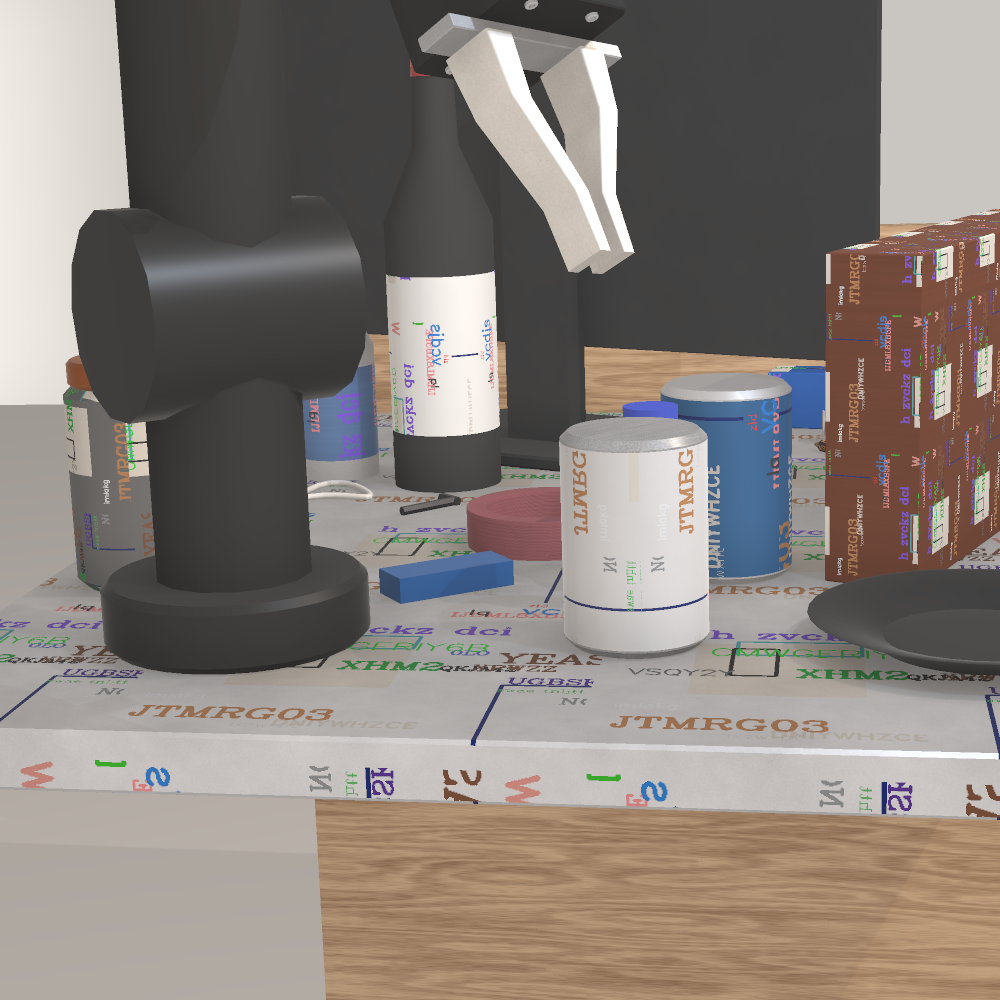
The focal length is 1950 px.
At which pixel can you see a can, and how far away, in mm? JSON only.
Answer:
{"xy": [635, 536], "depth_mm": 951}

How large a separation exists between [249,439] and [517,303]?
534 mm

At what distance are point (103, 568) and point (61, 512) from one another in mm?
3503

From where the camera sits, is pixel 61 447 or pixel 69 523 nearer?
pixel 69 523

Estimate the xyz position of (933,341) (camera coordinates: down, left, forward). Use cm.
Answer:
(-8.6, -23.5, 106.0)

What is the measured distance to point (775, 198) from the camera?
4.487ft

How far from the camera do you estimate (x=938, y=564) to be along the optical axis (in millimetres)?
1100

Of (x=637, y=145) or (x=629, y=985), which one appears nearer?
(x=637, y=145)

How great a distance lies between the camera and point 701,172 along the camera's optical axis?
139.5 centimetres

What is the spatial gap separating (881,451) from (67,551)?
3.288m

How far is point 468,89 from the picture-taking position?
0.710 meters

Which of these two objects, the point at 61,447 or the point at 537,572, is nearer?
the point at 537,572

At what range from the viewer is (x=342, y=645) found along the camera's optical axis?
99.2 cm

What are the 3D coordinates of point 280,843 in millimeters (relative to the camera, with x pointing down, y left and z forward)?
(447, 286, 2542)

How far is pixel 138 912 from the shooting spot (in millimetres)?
2347

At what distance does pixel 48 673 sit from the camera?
97.7cm

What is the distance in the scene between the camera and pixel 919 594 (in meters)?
1.030

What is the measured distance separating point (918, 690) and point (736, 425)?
0.730ft
